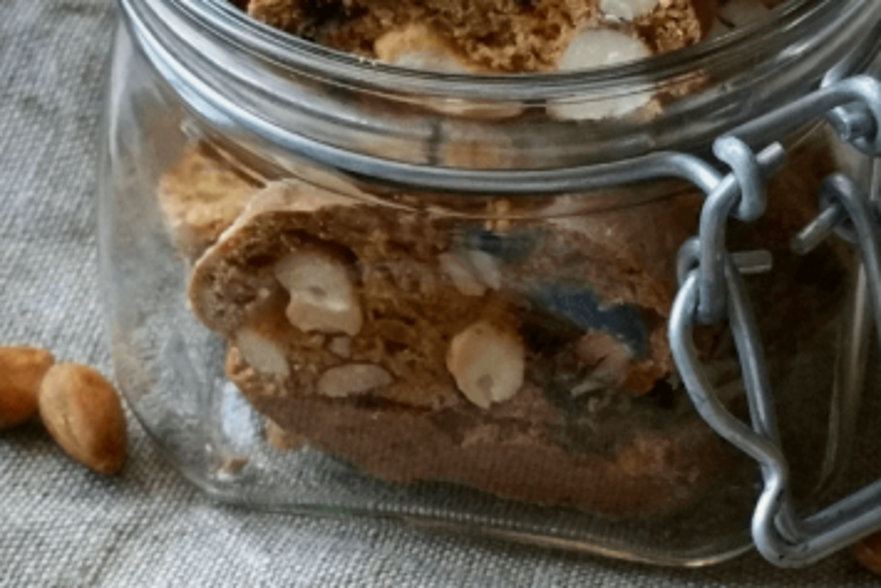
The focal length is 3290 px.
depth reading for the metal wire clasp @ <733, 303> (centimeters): 41
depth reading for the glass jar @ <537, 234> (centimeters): 41
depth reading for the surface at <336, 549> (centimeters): 46
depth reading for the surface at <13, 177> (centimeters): 51
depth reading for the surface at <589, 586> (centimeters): 45
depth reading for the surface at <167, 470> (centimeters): 47
